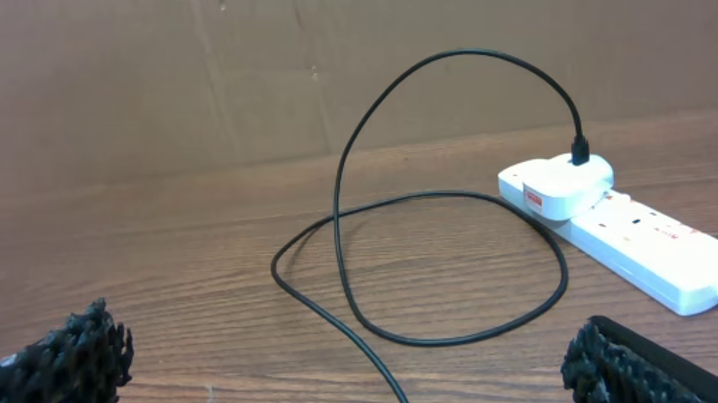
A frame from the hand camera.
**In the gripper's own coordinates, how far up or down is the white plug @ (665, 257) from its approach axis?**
0.114 m down

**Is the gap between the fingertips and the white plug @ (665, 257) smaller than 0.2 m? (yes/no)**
no

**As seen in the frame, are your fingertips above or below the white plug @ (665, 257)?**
below

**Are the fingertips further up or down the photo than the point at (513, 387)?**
up

